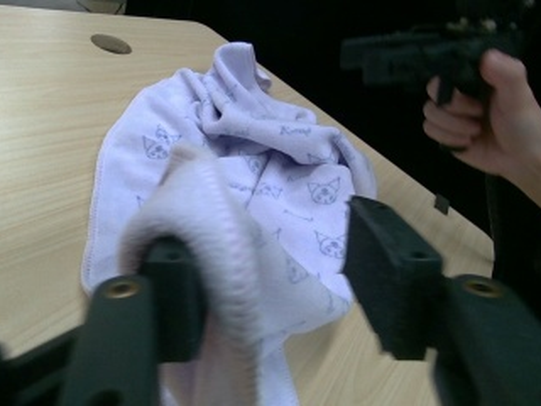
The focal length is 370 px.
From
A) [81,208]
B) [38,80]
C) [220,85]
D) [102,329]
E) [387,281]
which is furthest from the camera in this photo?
[220,85]

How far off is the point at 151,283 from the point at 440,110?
337mm

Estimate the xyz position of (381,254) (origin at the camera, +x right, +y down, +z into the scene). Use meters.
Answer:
(0.024, 0.011, 0.082)

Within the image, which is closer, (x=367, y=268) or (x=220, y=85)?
(x=367, y=268)

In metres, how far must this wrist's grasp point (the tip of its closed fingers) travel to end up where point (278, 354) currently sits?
0.150

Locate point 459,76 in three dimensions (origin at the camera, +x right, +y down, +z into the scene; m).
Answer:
(0.155, -0.104, 0.313)

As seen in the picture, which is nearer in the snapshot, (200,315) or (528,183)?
(200,315)

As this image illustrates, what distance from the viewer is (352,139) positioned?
56.0cm

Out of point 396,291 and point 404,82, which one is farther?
point 404,82

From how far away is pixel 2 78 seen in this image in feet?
1.015

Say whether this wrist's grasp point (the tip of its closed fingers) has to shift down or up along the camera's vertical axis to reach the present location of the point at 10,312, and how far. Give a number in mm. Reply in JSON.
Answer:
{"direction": "down", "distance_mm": 50}

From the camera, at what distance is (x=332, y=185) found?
34.2cm

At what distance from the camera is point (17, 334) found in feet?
0.582

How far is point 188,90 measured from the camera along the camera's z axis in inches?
16.68

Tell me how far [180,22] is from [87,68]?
0.276 metres

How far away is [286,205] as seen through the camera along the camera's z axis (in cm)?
32.4

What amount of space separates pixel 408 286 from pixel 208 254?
0.141 feet

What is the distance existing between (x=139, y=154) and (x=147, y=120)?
55mm

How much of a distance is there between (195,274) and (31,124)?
0.285m

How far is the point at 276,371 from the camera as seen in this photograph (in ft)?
0.738

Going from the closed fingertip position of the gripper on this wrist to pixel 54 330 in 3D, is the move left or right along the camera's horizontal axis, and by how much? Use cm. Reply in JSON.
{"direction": "left", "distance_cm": 11.6}

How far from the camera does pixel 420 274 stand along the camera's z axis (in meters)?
0.075

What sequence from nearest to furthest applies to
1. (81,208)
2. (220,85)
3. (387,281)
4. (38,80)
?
(387,281), (81,208), (38,80), (220,85)

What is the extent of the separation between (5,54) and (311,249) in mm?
344

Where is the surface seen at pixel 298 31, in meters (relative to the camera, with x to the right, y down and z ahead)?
(0.082, -0.517, 1.110)

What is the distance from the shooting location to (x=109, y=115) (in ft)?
1.117

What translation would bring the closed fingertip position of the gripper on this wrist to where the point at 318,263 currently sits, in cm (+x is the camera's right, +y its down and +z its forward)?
(3.5, 3.9, 17.5)
